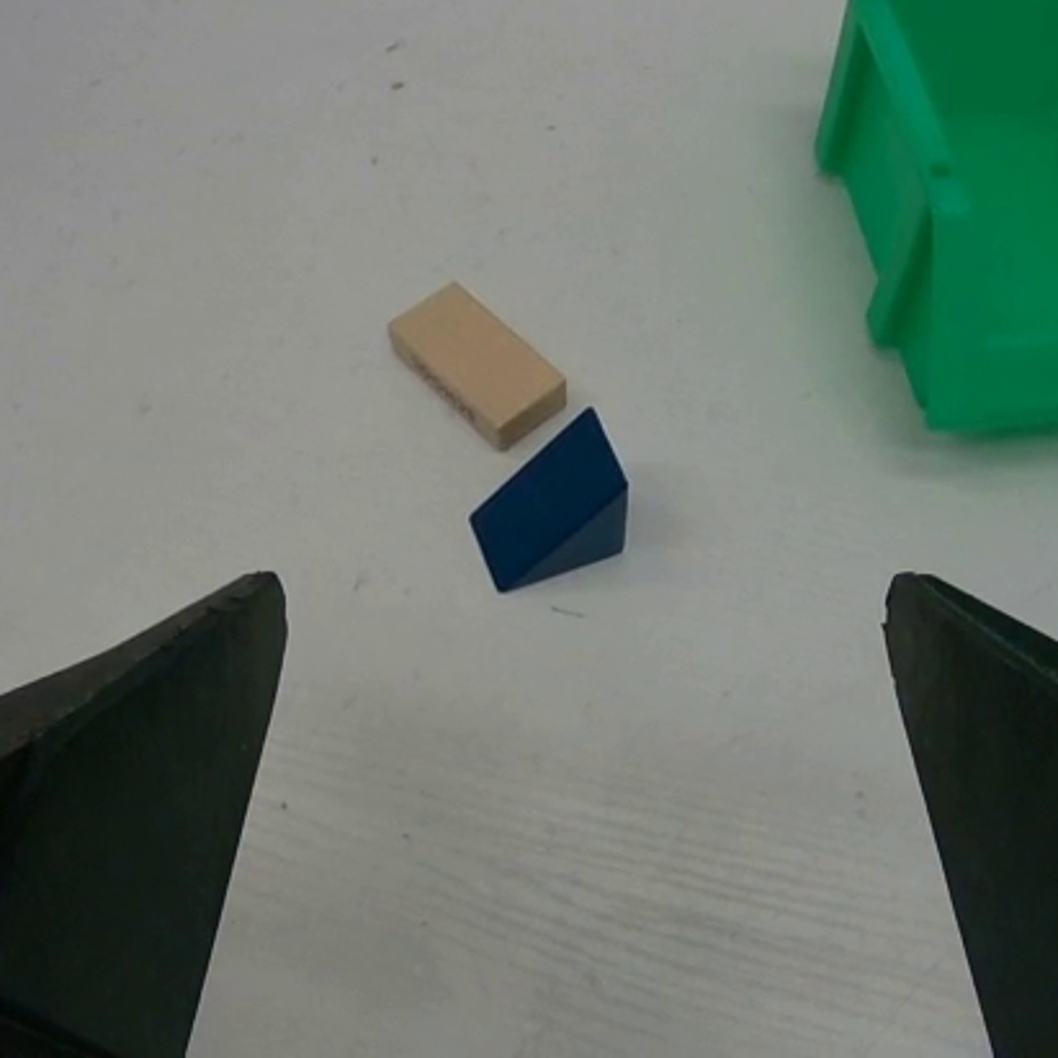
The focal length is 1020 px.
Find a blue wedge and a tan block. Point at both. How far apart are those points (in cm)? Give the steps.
Blue wedge: at (554, 505), depth ≈ 28.9 cm
Tan block: at (474, 364), depth ≈ 32.8 cm
Gap in the image plane ≈ 5.2 cm
Depth gap = 32.8 - 28.9 = 3.9 cm
Straight-line distance = sqrt(gap in the image plane^2 + depth gap^2) = sqrt(5.2^2 + 3.9^2) = 6.5 cm
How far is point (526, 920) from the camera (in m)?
0.250
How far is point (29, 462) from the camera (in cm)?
31.7
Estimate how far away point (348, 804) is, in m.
0.265
